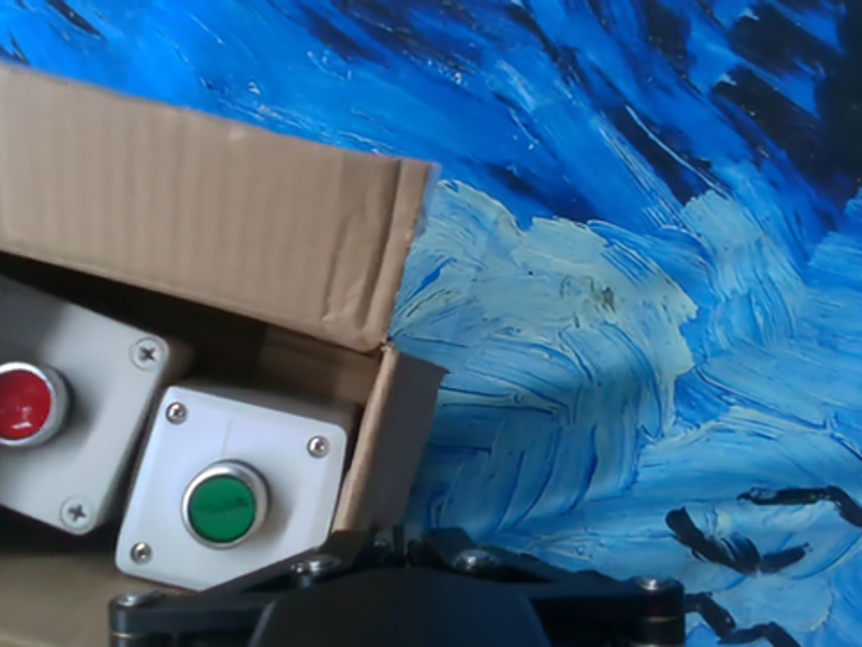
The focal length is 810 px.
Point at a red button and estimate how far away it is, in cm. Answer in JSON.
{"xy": [17, 396], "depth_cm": 27.3}
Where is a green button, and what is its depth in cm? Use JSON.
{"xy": [219, 509], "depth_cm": 28.5}
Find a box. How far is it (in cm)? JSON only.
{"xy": [245, 221], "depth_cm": 22.1}
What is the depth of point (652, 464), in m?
0.38
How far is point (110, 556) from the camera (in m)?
0.31
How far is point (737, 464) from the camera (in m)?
0.38
